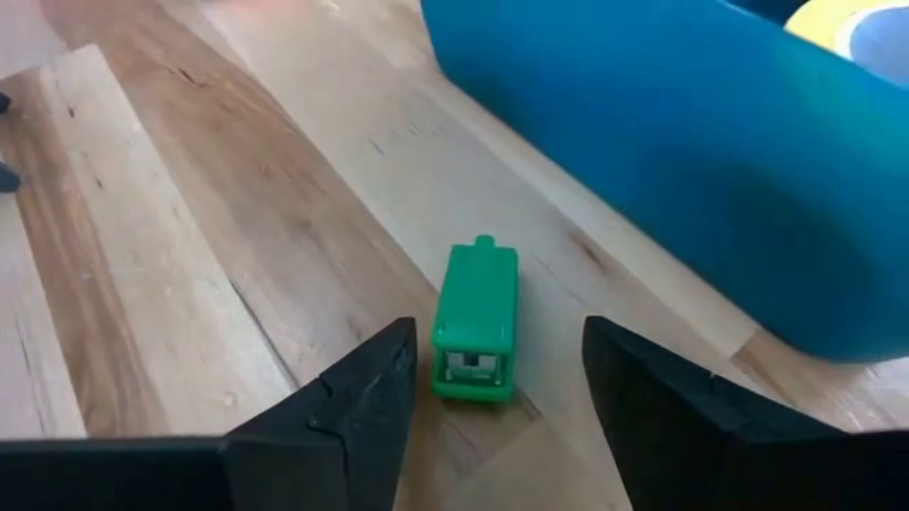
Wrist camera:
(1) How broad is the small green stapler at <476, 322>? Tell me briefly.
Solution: I'd estimate 1.8 centimetres.
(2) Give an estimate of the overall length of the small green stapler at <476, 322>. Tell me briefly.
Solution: Looks like 4.1 centimetres.
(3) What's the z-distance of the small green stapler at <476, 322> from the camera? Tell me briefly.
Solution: Roughly 10.3 centimetres from the viewpoint.
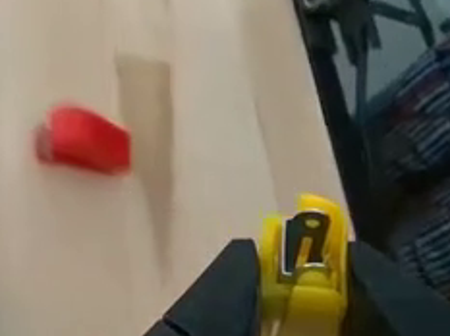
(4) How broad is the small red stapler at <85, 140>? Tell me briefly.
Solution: I'd estimate 2.5 centimetres.
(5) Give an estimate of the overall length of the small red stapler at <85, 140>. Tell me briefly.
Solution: Looks like 3.8 centimetres.
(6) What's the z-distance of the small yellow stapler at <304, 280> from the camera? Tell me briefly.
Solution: Roughly 9.3 centimetres from the viewpoint.
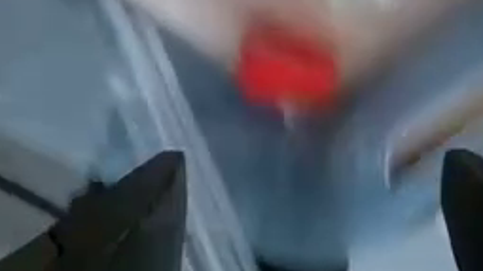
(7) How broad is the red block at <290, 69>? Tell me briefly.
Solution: I'd estimate 4.2 centimetres.
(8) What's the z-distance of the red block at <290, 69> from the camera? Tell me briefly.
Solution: Roughly 26.3 centimetres from the viewpoint.
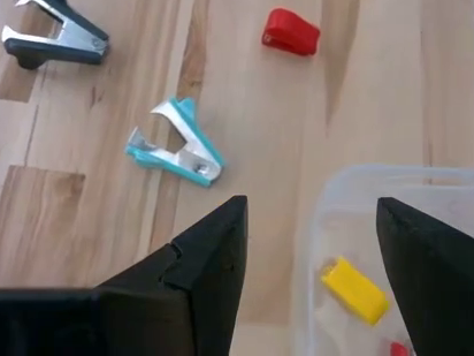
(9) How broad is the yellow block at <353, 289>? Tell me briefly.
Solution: I'd estimate 2.2 centimetres.
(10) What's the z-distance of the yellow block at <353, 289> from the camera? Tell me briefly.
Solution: Roughly 21.3 centimetres from the viewpoint.
